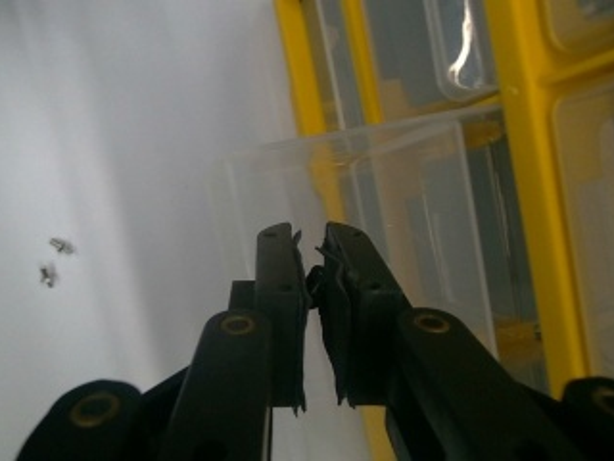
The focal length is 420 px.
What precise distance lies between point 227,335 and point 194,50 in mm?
285

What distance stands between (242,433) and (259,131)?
0.935 ft

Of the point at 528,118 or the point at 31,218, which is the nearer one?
the point at 528,118

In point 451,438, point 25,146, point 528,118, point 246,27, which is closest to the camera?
point 451,438

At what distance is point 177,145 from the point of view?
30.1 centimetres

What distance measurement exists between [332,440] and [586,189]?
0.293 metres

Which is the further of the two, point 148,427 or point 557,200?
point 557,200

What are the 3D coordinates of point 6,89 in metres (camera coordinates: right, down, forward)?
(-0.208, -0.098, 0.271)

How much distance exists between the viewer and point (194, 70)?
0.302m

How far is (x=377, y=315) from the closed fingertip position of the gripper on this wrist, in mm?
37

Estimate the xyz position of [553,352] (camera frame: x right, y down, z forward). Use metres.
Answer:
(0.075, 0.038, 0.135)

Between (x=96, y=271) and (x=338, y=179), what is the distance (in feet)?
0.610

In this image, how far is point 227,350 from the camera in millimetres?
65

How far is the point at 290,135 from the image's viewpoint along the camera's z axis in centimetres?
32.2

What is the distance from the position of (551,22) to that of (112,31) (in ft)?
0.920

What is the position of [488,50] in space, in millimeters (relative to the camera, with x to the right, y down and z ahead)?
(53, -53, 127)

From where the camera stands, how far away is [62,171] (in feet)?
0.925

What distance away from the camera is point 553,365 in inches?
5.36

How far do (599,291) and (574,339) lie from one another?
16mm

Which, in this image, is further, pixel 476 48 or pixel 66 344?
pixel 66 344

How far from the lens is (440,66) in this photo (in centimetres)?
13.7

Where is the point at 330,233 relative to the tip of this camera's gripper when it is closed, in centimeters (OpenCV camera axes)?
(0.7, -0.6, 0.2)

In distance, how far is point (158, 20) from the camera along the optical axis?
0.294 m

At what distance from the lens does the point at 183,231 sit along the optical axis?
1.001 feet

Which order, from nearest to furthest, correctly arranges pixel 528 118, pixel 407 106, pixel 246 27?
pixel 528 118, pixel 407 106, pixel 246 27

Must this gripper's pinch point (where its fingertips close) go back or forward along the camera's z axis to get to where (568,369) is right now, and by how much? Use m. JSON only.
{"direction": "forward", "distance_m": 0.018}

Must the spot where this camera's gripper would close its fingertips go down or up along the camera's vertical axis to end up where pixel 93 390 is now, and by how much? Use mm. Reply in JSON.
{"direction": "down", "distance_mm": 17}
